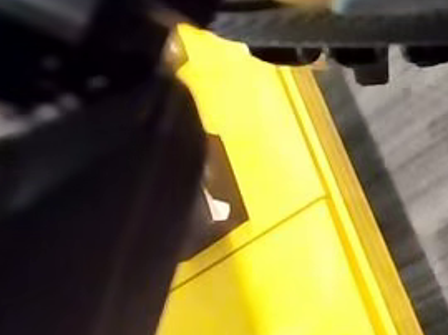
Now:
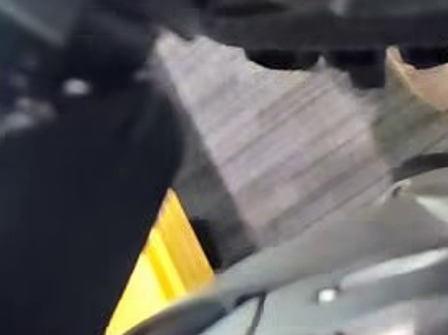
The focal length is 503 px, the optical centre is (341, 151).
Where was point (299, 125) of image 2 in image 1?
out of view
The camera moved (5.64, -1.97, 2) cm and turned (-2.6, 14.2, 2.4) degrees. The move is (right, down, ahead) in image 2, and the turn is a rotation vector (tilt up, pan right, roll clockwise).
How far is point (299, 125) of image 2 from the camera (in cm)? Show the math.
Match in image 1: out of view, so can't triangulate
Depth by eye ≈ 67.6 cm
